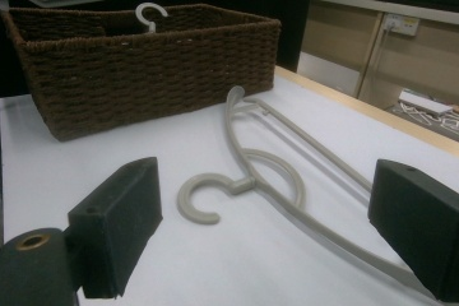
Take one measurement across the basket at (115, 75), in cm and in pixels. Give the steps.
Physical size ≈ 37.2 cm
Opposite edges: (26, 74), (273, 69)
Apparent size = √((273 - 26)² + (74 - 69)²) = 247 px
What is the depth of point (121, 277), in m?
0.069
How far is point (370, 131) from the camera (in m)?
0.425
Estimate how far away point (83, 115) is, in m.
0.359
